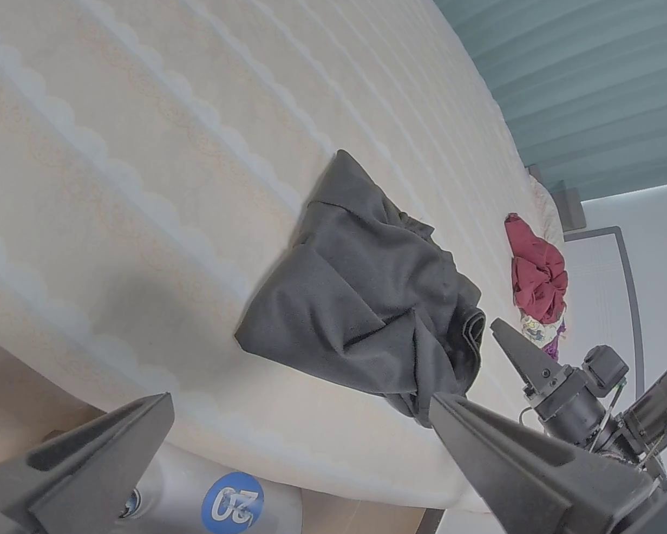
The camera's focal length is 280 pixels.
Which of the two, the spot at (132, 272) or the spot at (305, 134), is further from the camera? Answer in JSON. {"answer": "spot at (305, 134)"}
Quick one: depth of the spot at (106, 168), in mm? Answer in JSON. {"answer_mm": 119}
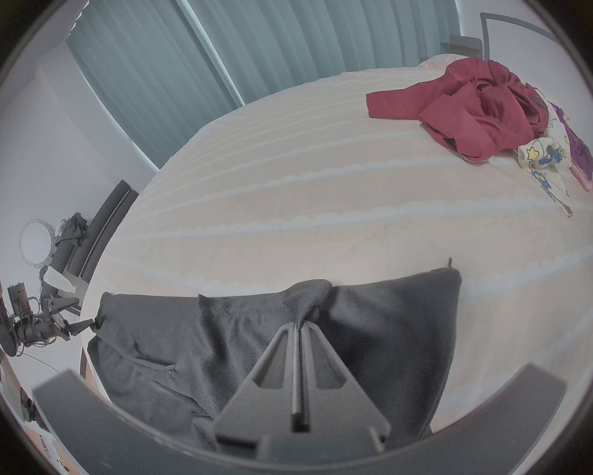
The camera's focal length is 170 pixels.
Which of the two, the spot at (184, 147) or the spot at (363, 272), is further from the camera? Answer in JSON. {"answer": "spot at (184, 147)"}
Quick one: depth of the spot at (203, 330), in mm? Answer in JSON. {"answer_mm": 117}
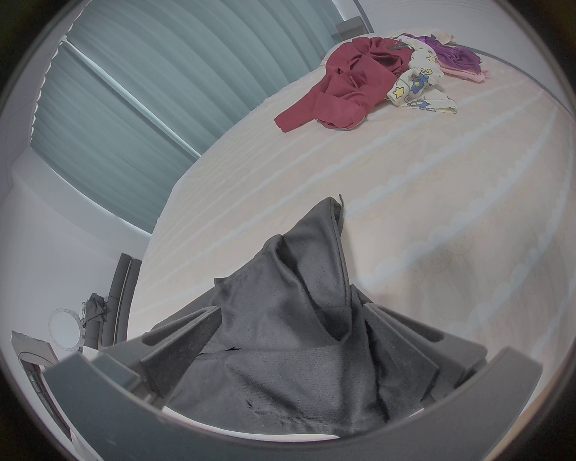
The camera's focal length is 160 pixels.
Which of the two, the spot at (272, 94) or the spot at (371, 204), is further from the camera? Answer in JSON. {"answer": "spot at (272, 94)"}
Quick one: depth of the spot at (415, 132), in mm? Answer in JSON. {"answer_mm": 157}
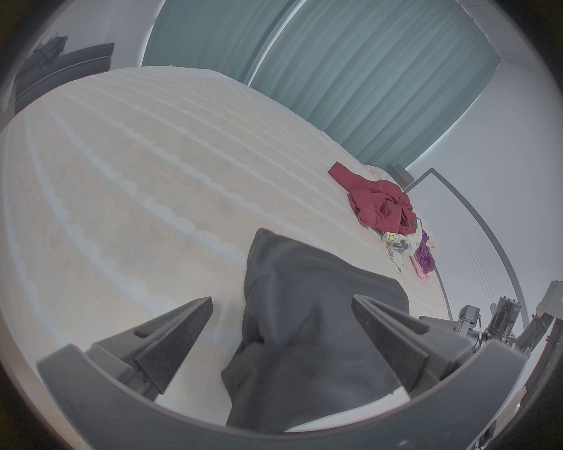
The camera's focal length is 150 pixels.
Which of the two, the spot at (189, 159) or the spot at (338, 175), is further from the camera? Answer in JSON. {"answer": "spot at (338, 175)"}
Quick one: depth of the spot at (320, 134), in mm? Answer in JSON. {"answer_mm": 877}
